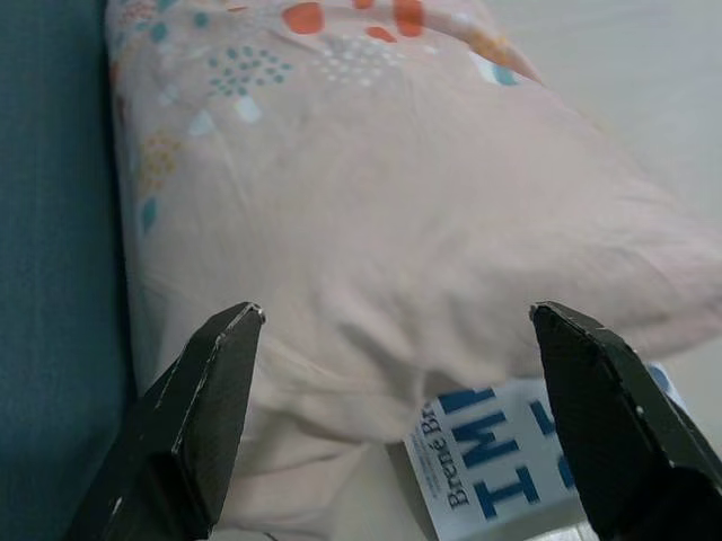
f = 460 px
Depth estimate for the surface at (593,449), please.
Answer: About 8.2 cm.
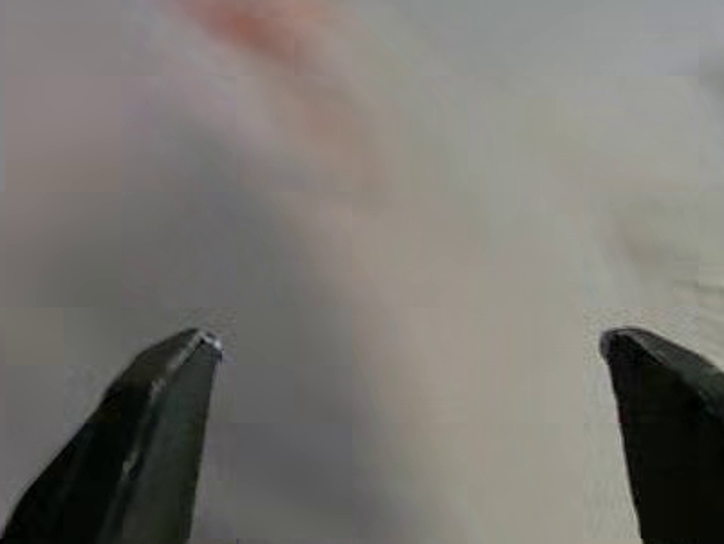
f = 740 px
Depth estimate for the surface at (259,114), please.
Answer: About 32.9 cm.
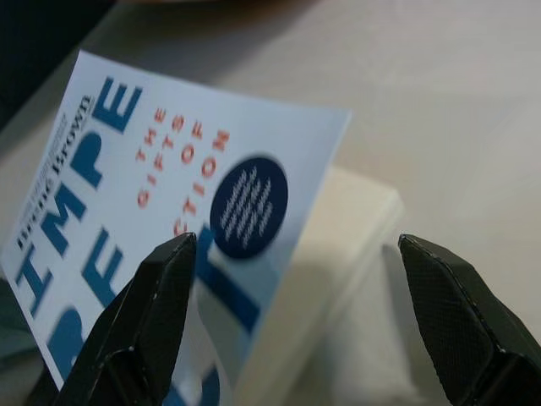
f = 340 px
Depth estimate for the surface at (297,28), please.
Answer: About 22.0 cm.
